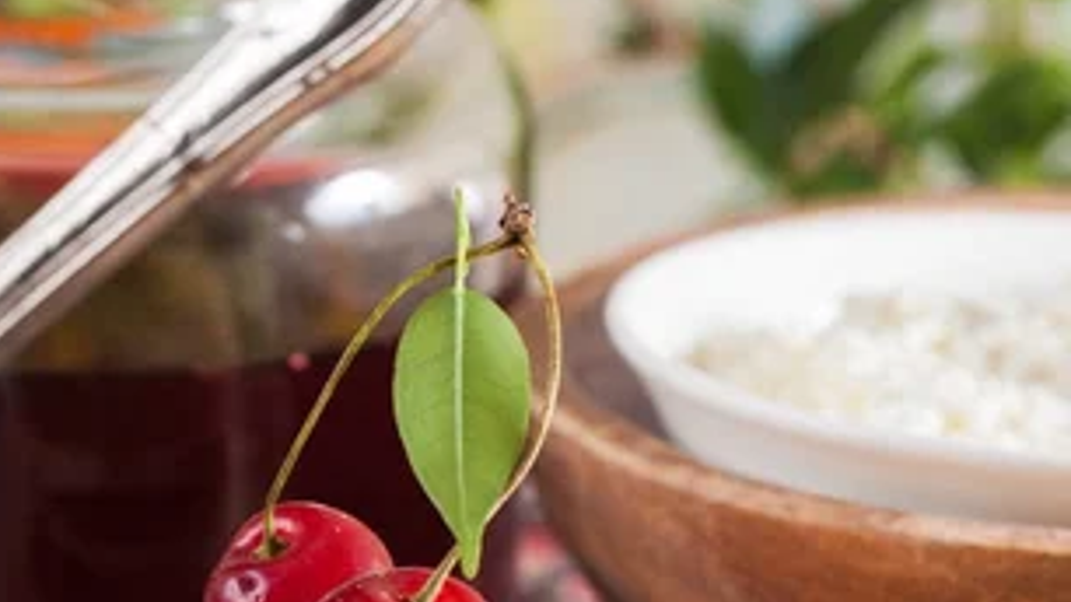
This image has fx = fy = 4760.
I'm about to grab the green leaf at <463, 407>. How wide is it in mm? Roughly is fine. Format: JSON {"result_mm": 14}
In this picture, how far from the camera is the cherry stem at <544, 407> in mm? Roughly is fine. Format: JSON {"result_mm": 509}
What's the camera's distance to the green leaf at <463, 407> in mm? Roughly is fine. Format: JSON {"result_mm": 496}
